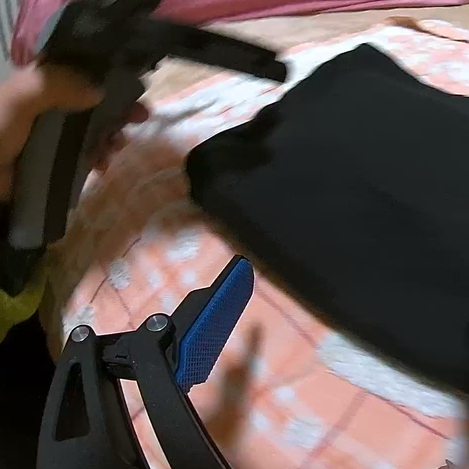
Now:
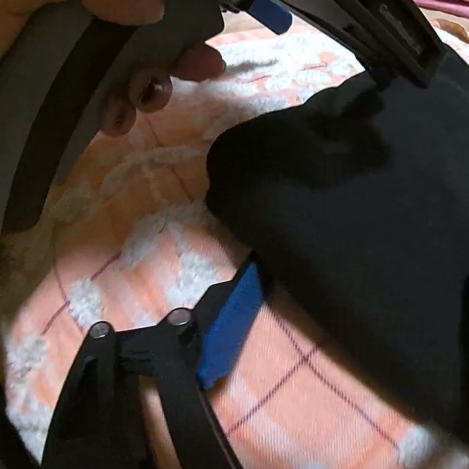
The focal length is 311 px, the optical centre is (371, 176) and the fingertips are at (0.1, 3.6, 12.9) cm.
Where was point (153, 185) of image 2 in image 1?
[157, 194]
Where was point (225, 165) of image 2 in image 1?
[198, 174]
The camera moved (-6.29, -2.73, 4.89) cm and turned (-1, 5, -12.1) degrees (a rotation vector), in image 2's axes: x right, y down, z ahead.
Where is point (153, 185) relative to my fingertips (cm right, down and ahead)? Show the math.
In image 1: (157, 194)
Lens distortion: too large to triangulate
Estimated depth ≈ 11.6 cm
Right of the camera ≈ -9.9 cm
Down from the camera ≈ 0.4 cm
Offset = (right, down, depth) - fingertips = (-9.9, 0.4, 11.6) - (0.1, 3.6, 12.9) = (-10.0, -3.2, -1.3) cm
Between the fingers? no
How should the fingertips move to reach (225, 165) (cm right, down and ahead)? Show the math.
In image 1: (198, 174)
Lens distortion: too large to triangulate
Estimated depth ≈ 11.7 cm
Right of the camera ≈ -5.9 cm
Down from the camera ≈ -0.5 cm
Offset = (right, down, depth) - fingertips = (-5.9, -0.5, 11.7) - (0.1, 3.6, 12.9) = (-6.0, -4.1, -1.2) cm
Between the fingers? no
